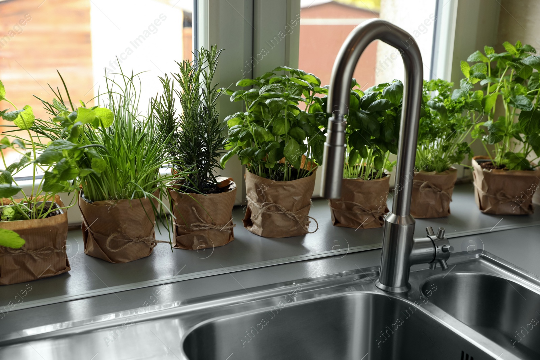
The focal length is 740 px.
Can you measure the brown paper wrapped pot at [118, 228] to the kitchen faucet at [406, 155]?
42.9 cm
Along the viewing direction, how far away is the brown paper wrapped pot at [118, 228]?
108.4 cm
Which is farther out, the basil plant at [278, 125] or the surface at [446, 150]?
the surface at [446, 150]
